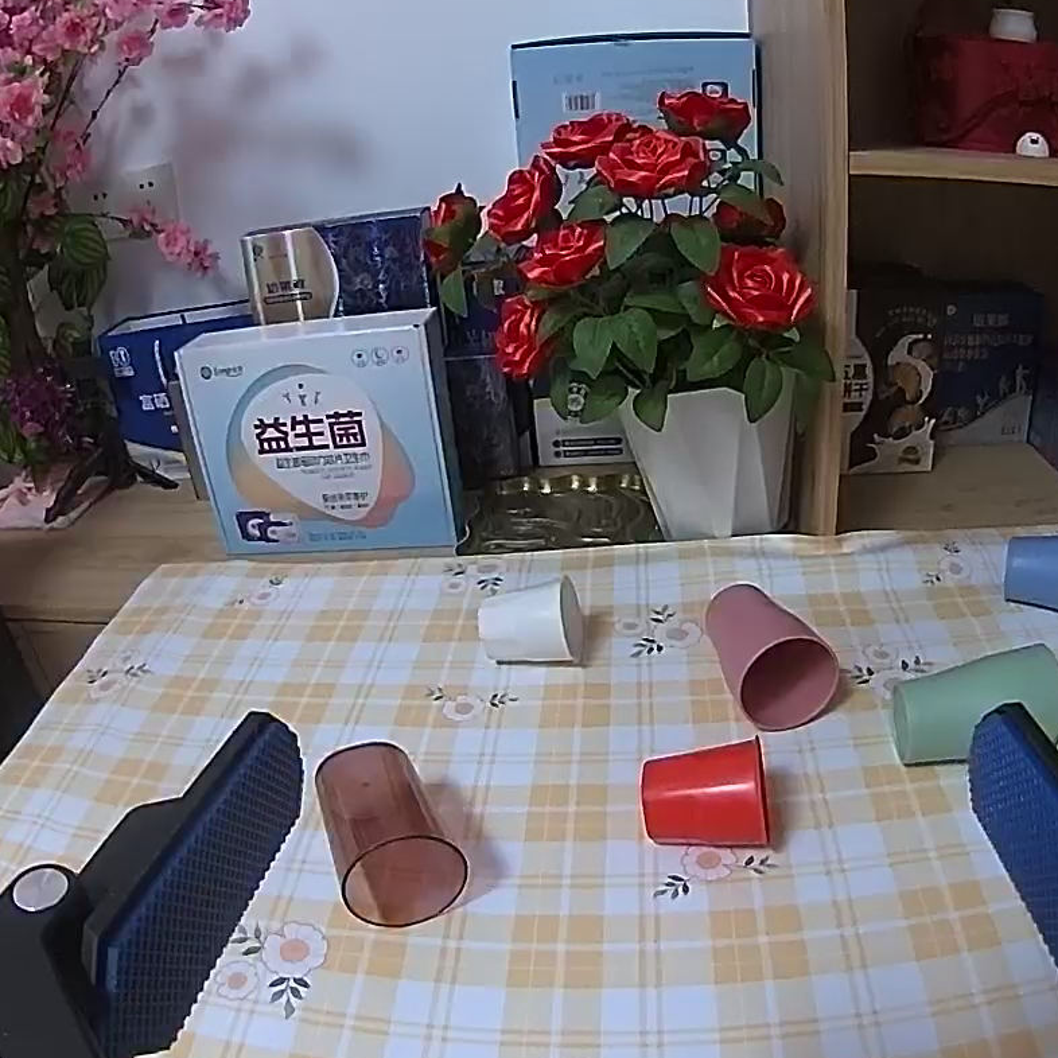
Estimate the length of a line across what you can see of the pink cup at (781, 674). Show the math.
Actual span ≈ 11.3 cm
Opposite edges: (710, 603), (820, 713)
Span in the image = √((820 - 710)² + (713 - 603)²) = 156 px
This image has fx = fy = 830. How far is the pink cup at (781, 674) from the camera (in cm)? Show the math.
Depth = focal length × actual span / span in the image = 830 × 11.3 / 156 = 60.1 cm
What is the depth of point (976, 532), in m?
0.76
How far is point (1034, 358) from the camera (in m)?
0.98
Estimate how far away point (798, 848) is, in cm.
44.8
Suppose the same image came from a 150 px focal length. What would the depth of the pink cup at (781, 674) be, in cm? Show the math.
Depth = focal length × actual span / span in the image = 150 × 11.3 / 156 = 10.9 cm
